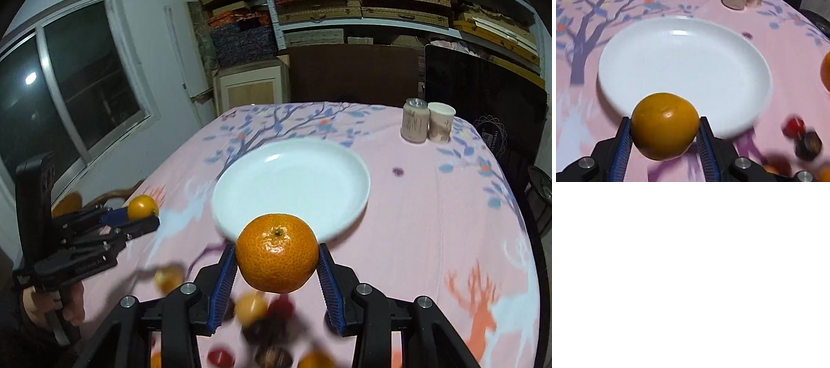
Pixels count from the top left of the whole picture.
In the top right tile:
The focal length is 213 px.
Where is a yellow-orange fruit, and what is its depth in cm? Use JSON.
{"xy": [665, 125], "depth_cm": 9.9}
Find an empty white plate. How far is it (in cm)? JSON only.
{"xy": [684, 65], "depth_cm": 34.5}
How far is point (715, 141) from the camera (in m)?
0.094
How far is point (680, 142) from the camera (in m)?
0.101
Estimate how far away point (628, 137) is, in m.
0.106
